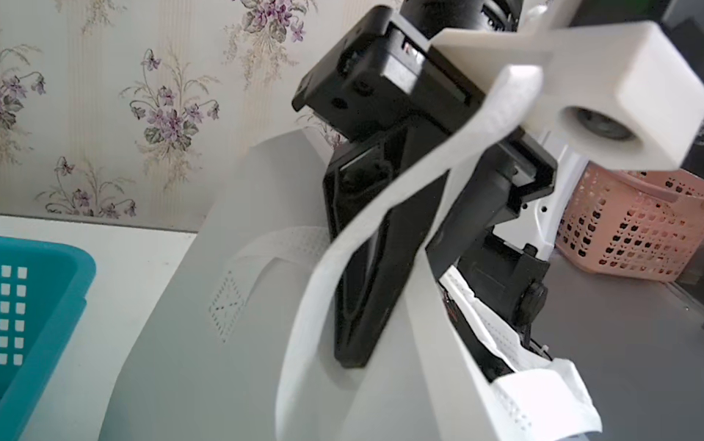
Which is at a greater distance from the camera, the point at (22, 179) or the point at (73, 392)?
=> The point at (22, 179).
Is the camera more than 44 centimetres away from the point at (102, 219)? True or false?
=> True.
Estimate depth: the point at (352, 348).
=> Approximately 16.8 centimetres.
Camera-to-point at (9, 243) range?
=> Approximately 39.0 centimetres.
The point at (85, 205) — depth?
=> Approximately 73.2 centimetres.
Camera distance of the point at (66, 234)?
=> Approximately 59.8 centimetres.
